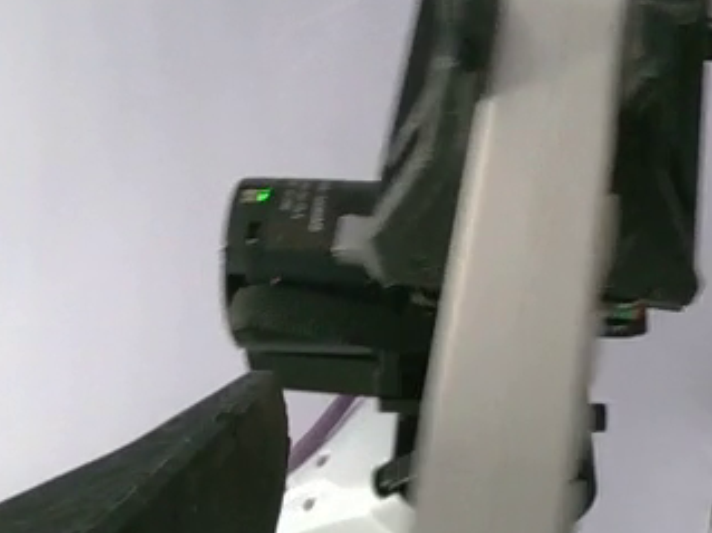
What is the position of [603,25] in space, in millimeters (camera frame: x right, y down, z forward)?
(38, -37, 144)

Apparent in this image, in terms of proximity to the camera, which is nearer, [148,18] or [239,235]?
[239,235]

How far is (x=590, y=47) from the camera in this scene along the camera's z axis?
14.2 centimetres

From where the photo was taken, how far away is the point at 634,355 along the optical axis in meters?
0.76

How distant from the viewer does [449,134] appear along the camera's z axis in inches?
6.13

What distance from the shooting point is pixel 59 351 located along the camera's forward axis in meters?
0.79

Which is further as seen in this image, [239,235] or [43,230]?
[43,230]

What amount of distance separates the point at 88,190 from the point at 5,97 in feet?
0.28

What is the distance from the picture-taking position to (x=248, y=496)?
0.438 feet

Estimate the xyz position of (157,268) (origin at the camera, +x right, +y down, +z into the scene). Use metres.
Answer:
(-0.145, 0.002, 0.770)

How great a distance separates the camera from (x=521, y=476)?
0.386ft

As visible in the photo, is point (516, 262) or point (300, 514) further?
point (300, 514)

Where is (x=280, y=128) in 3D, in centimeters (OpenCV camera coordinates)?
(-5.2, -10.2, 74.3)

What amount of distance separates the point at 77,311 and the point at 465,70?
683 millimetres

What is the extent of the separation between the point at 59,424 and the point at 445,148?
27.48 inches

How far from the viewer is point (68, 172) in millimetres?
763

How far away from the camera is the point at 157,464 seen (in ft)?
0.36

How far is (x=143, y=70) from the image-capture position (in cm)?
74.5

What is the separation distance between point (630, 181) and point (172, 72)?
0.62 metres

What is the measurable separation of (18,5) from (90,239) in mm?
173

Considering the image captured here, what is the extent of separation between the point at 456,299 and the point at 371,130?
615 mm

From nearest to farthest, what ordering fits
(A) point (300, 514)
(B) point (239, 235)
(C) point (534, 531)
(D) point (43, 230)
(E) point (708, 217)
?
(C) point (534, 531), (B) point (239, 235), (A) point (300, 514), (E) point (708, 217), (D) point (43, 230)

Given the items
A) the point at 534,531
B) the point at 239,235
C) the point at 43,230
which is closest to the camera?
the point at 534,531
